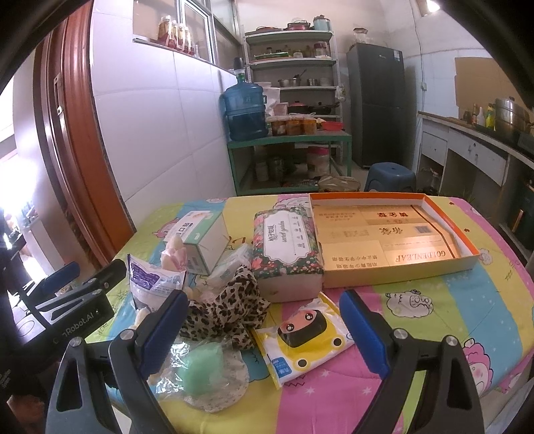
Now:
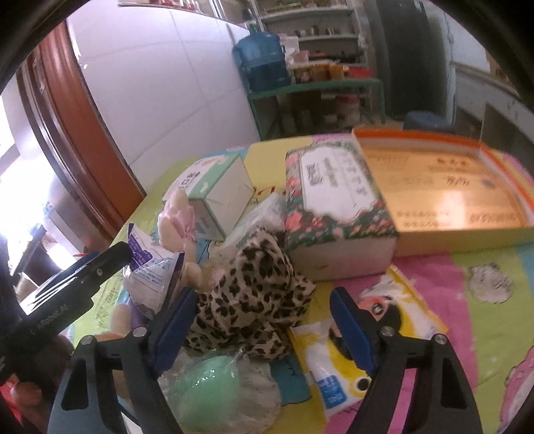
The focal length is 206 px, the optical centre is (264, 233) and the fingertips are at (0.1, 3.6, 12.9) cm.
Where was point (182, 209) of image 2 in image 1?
[178, 250]
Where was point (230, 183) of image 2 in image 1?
[214, 234]
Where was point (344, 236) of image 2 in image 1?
[286, 273]
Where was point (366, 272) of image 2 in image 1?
[303, 297]
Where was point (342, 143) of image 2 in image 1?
[296, 208]
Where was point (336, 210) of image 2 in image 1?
[283, 257]
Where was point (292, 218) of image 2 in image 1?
[256, 261]
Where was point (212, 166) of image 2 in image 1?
[201, 220]
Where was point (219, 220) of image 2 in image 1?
[205, 260]
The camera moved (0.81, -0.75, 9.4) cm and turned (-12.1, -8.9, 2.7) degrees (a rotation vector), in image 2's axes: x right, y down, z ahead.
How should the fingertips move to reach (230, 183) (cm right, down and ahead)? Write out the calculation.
Match in image 1: (214, 234)
Lens distortion: small
Corrected for the turn = (214, 234) rotated by (12.1, 8.9, -2.7) degrees = (245, 192)
Shift in x = 245 − 230 = 15 px
Pixels from centre = 245 − 264 = -19 px
Depth = (focal length × move right − pixels from centre × move ahead) / shift = (206 × 0.81 − (-19) × 9.4) / 15 = (166.86 − (-178.6)) / 15 = 345.46 / 15 = 23.0 cm
Right of the camera ≈ -3.9 cm
Down from the camera ≈ -5.8 cm
Offset = (right, down, depth) − fingertips = (-3.9, -5.8, 23.0) − (0.1, 3.6, 12.9) = (-4.0, -9.4, 10.1) cm
Between the fingers? no
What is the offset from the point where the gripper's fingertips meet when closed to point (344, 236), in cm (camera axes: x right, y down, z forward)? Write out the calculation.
Match in image 1: (286, 273)
Lens distortion: too large to triangulate
Depth by eye ≈ 12.8 cm
Right of the camera ≈ 5.3 cm
Down from the camera ≈ 0.2 cm
Offset = (right, down, depth) − fingertips = (5.3, 0.2, 12.8) − (0.1, 3.6, 12.9) = (5.2, -3.4, -0.1) cm
Between the fingers? no
